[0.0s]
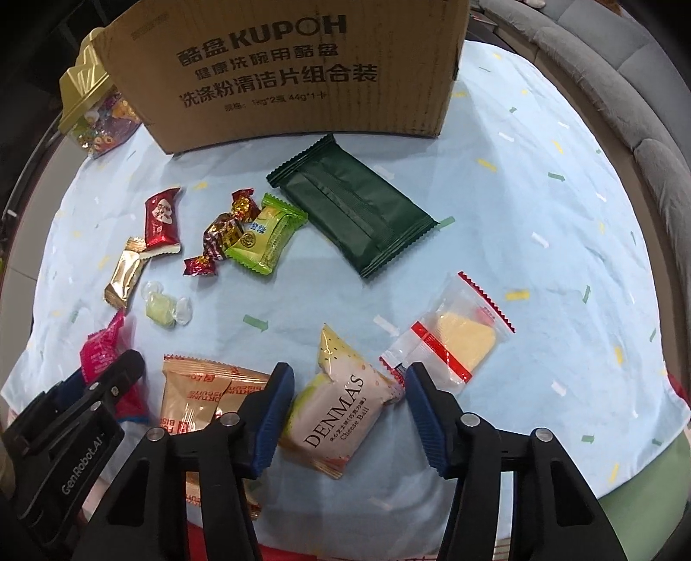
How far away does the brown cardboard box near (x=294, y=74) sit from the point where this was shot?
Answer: 11.3 centimetres.
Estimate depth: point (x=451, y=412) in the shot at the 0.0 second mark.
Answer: Point (x=451, y=412) in the shot at the 0.0 second mark sits about 8.0 centimetres away.
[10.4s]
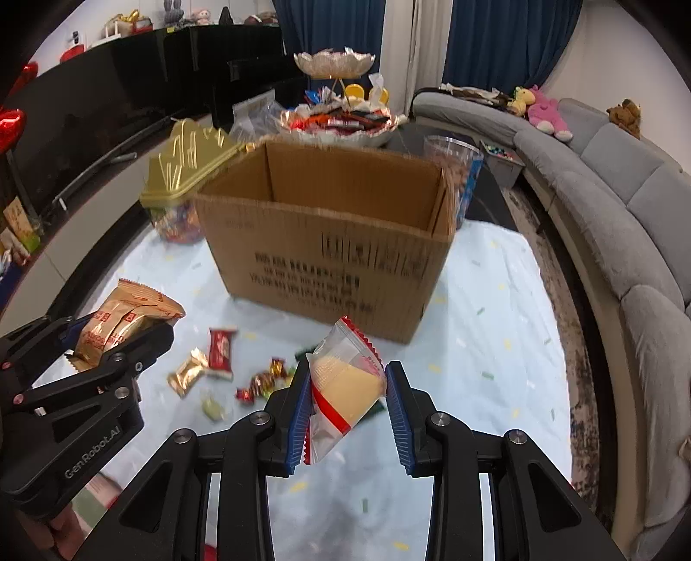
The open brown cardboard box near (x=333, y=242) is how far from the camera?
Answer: Estimated at 19.8 centimetres.
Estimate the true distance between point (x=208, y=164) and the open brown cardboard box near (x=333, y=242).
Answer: About 32.3 centimetres apart.
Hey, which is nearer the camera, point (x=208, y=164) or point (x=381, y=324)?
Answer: The nearer one is point (x=381, y=324).
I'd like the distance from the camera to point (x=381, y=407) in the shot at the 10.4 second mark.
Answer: Maybe 24.0 centimetres.
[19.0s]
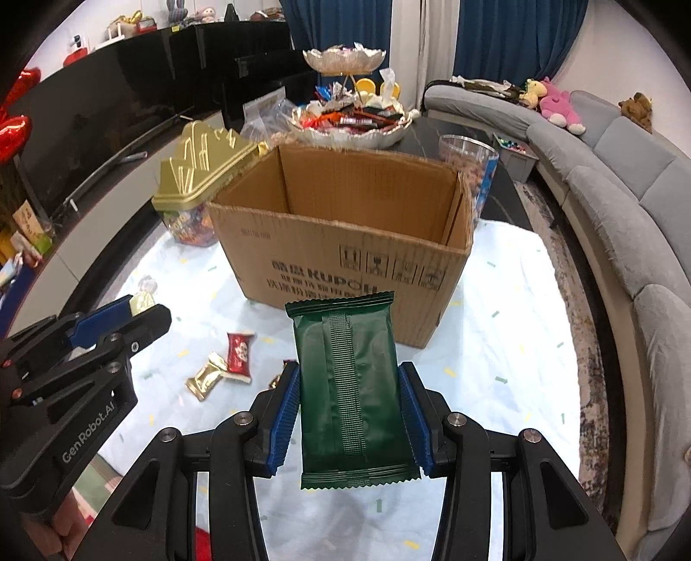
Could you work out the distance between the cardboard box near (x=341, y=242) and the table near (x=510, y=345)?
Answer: Straight line: 24.3 centimetres.
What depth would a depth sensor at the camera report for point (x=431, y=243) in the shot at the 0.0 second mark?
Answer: The depth is 13.9 centimetres.
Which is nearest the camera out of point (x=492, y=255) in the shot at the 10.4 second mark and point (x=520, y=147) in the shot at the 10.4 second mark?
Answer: It's point (x=492, y=255) in the shot at the 10.4 second mark.
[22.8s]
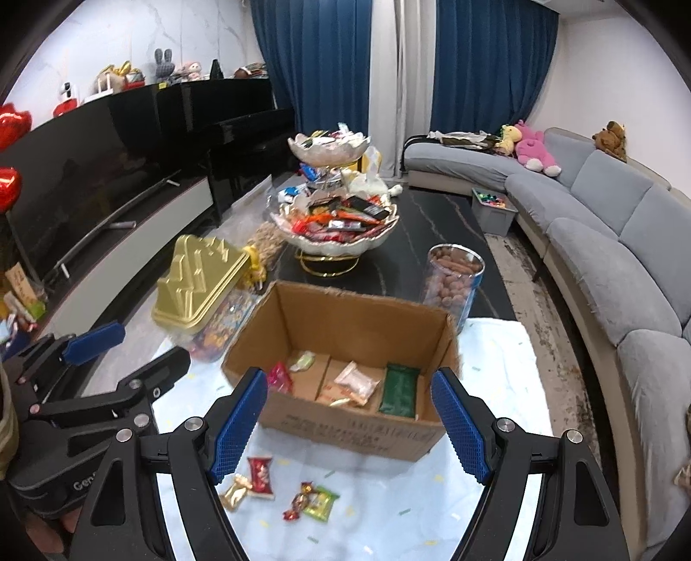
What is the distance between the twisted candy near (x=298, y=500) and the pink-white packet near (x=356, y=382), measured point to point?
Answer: About 18.5 centimetres apart.
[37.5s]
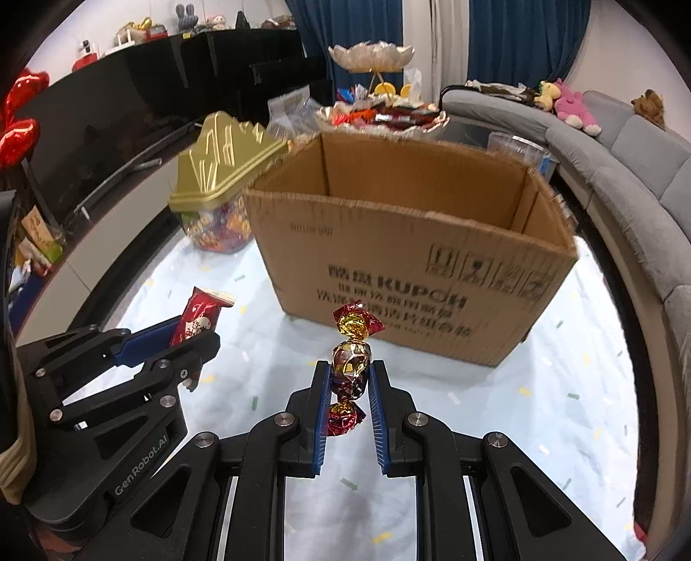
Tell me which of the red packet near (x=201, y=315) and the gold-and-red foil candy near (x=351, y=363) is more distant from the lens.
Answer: Looks like the red packet.
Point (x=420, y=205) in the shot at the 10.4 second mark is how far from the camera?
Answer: 30.1 centimetres, roughly.
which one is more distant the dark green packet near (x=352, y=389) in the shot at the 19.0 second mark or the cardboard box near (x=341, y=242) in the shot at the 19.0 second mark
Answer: It would be the cardboard box.
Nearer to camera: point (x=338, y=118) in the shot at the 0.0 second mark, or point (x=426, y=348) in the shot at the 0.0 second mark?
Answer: That's point (x=426, y=348) in the shot at the 0.0 second mark.
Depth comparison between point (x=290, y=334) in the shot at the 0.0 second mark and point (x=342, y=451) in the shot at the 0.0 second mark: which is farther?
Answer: Point (x=290, y=334) in the shot at the 0.0 second mark, by depth.
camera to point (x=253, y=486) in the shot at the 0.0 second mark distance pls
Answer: Looks like 10.5 centimetres.
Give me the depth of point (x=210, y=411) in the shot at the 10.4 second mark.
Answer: It's roughly 22.3 centimetres from the lens.
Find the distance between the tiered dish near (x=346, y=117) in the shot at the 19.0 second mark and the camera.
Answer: It's roughly 45.3 centimetres from the lens.
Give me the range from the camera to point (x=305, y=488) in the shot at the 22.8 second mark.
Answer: Close to 26.4 centimetres.
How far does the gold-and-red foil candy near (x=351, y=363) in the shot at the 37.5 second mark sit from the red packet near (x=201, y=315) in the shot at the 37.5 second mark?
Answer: roughly 9.3 centimetres
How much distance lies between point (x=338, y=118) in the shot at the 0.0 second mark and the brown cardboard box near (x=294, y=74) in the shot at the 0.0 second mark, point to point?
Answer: About 4.6 centimetres apart.
